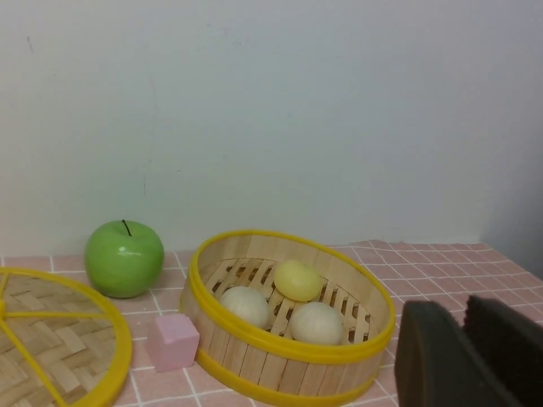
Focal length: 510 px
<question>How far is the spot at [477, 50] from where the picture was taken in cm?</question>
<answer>74.3 centimetres or so.</answer>
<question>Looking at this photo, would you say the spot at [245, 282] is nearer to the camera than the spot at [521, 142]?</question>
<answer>yes</answer>
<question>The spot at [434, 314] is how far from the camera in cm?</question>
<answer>10.7 centimetres from the camera.</answer>
